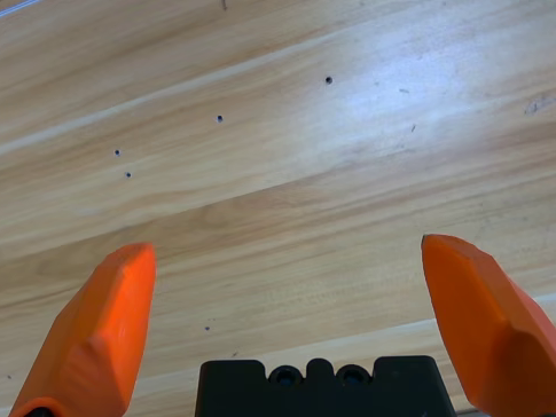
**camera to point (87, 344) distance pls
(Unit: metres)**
0.089m

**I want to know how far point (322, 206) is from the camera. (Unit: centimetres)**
29.8cm

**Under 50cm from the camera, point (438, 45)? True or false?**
true

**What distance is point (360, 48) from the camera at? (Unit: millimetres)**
253mm

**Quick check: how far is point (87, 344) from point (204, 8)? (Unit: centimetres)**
20.5cm

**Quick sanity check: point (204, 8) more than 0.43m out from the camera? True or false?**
false

